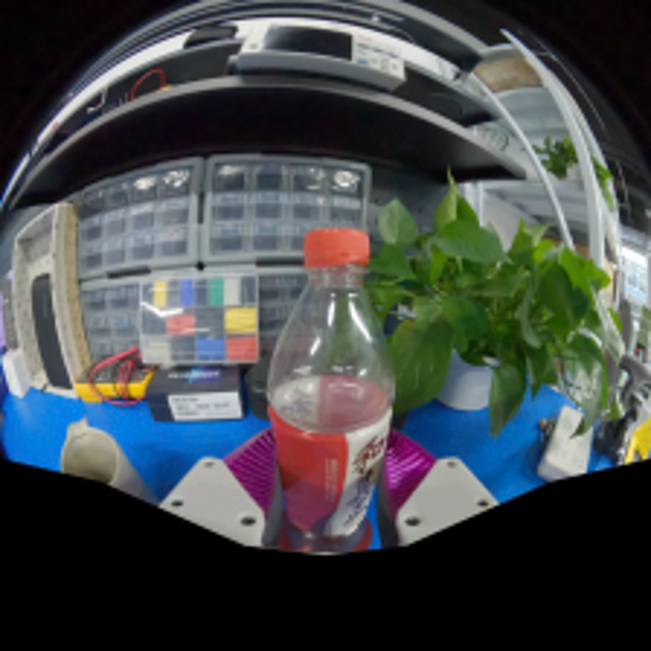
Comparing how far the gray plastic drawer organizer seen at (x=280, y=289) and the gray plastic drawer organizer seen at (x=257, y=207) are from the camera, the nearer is the gray plastic drawer organizer seen at (x=257, y=207).
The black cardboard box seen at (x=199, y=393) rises 6 cm from the table.
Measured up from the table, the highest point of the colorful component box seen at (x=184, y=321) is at 18 cm.
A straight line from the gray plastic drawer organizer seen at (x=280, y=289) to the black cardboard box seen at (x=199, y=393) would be 21 cm long.
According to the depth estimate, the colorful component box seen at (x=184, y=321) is 33 cm from the camera.
